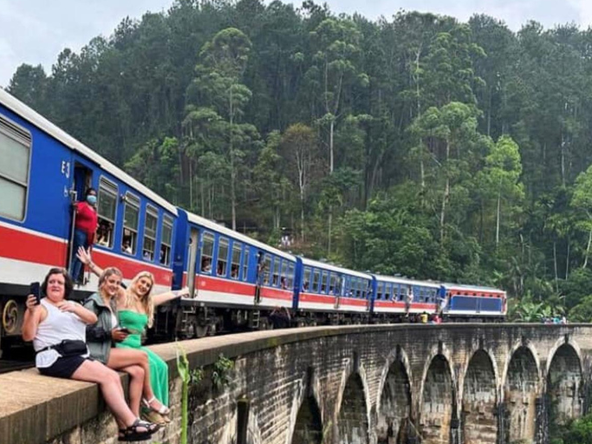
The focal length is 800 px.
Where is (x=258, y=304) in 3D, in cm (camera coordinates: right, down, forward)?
(-88, 196, 1905)

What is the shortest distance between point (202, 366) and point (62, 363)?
2.95m

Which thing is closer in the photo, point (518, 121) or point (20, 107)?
point (20, 107)

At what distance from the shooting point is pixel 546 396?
4116 centimetres

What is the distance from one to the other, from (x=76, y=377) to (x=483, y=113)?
7396 cm

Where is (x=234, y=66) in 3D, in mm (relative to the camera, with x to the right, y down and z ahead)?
(-5364, -13562, 70102)

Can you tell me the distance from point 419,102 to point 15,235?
64.2m

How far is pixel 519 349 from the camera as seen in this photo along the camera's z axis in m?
36.7

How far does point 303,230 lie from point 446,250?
12102mm

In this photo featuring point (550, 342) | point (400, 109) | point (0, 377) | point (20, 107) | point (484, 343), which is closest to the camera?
point (0, 377)

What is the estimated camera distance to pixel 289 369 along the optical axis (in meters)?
12.9

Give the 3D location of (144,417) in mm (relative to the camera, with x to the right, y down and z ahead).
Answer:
(-1046, 1348, 5550)

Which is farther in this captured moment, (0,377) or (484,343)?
(484,343)

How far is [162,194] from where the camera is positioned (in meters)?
66.2

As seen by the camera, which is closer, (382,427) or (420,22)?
(382,427)

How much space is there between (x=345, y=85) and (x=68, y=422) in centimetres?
6837

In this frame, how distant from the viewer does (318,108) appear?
72.2 m

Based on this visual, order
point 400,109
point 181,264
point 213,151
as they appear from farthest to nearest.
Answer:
point 400,109
point 213,151
point 181,264

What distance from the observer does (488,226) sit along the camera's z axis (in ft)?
212

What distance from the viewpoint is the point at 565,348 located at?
4168 centimetres

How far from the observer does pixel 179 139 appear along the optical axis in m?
71.3

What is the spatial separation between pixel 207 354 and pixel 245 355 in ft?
6.89

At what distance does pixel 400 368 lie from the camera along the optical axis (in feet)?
80.3
